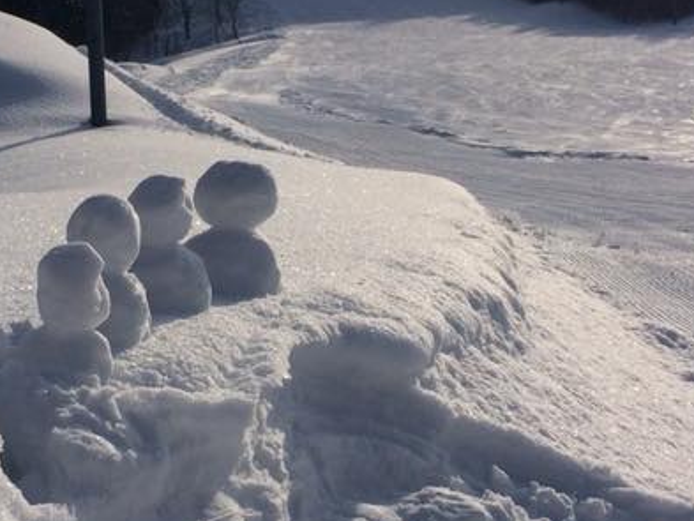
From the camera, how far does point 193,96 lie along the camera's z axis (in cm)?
2638

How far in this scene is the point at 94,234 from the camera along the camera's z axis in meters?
4.28

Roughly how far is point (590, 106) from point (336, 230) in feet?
64.5

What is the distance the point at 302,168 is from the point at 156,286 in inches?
230

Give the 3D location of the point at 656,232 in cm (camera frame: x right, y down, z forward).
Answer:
(281, -26, 1229)

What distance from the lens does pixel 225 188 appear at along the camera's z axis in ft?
17.2

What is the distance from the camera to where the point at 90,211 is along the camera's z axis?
168 inches

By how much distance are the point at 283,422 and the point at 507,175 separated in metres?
12.5

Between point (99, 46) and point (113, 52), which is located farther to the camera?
point (113, 52)

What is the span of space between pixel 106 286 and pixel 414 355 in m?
1.29

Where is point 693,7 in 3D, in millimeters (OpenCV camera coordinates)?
(12054, -8850, 47087)

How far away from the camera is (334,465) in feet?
14.6

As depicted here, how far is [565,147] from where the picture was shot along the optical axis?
20.3 m

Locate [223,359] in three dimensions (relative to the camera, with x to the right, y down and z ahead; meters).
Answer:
(-0.41, 0.33, 4.33)

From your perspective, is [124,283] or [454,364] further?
[454,364]

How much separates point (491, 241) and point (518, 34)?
33.9 metres

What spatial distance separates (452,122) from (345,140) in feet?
12.2

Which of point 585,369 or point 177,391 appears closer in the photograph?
point 177,391

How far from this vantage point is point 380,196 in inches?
345

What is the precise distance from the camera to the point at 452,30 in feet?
139

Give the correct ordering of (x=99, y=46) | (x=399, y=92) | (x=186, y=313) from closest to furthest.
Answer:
1. (x=186, y=313)
2. (x=99, y=46)
3. (x=399, y=92)

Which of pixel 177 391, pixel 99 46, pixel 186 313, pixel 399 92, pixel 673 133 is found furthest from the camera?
pixel 399 92

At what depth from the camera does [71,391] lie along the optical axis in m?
3.72
